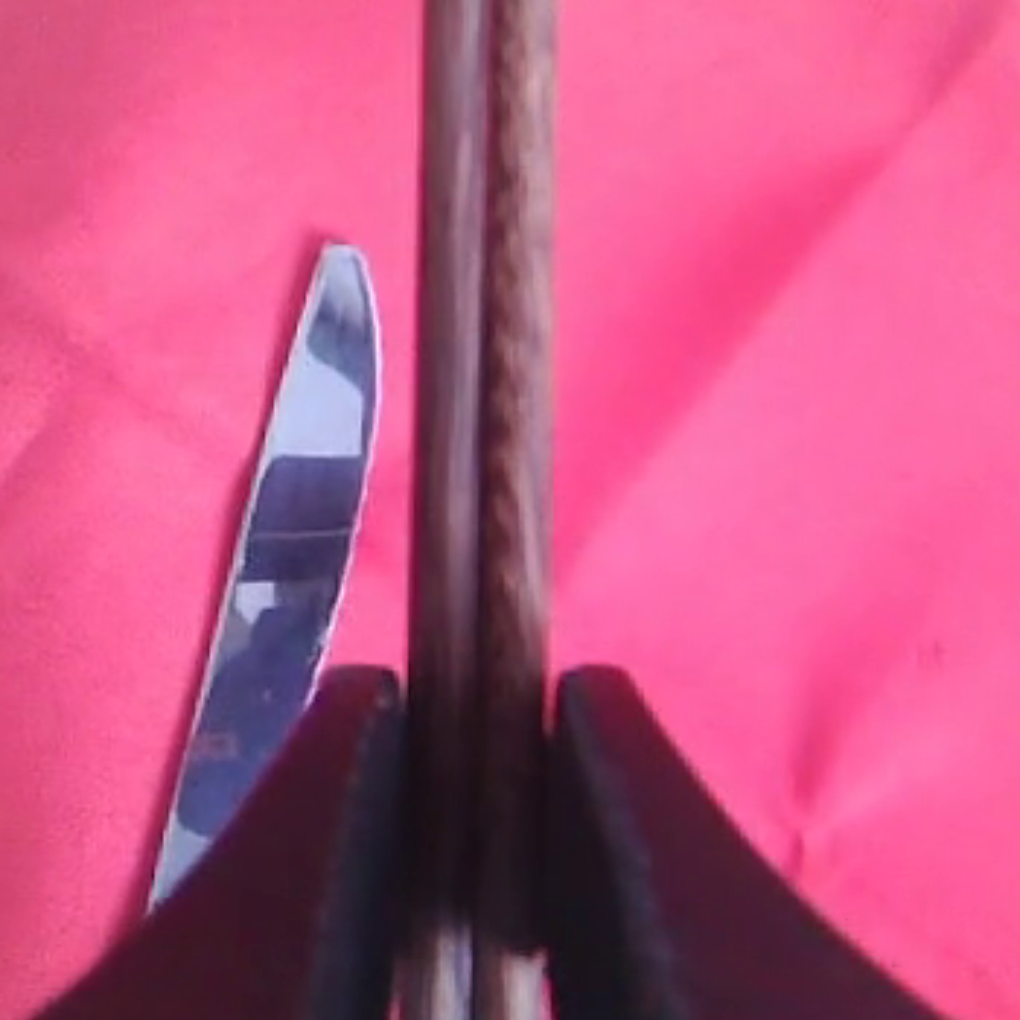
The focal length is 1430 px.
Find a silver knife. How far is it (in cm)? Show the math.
Position in the image: (292, 549)
Edges: (228, 571), (339, 599)
Size in pixels = sqrt((339 - 228)**2 + (599 - 571)**2) = 114 px
True size ~ 1.7 cm
Depth = focal length * true size / size in pixels = 1430 * 1.7 / 114 = 21.3 cm
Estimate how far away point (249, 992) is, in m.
0.072
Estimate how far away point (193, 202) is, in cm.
21.8
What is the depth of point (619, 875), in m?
0.084
